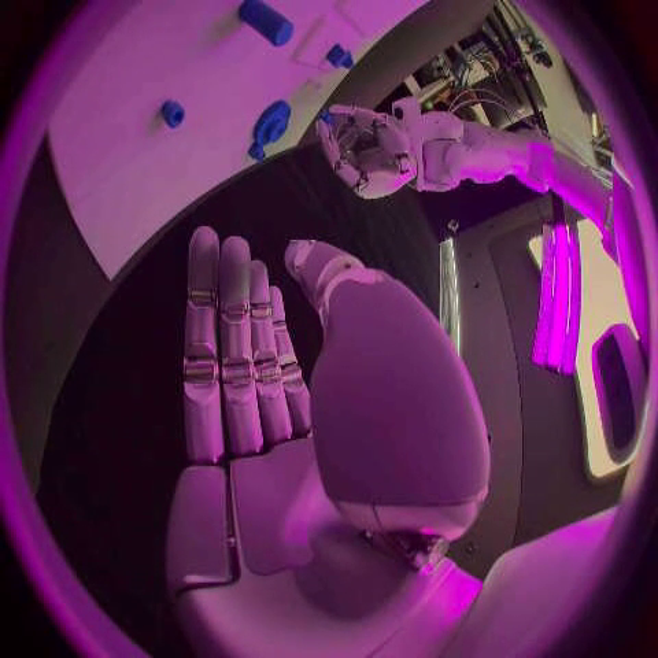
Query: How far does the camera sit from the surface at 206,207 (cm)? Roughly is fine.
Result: about 22 centimetres
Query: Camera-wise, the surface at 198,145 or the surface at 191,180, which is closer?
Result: the surface at 198,145
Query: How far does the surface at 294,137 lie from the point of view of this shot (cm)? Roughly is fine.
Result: about 29 centimetres
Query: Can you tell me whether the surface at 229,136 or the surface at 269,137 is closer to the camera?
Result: the surface at 229,136
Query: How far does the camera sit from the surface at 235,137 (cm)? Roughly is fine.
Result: about 16 centimetres
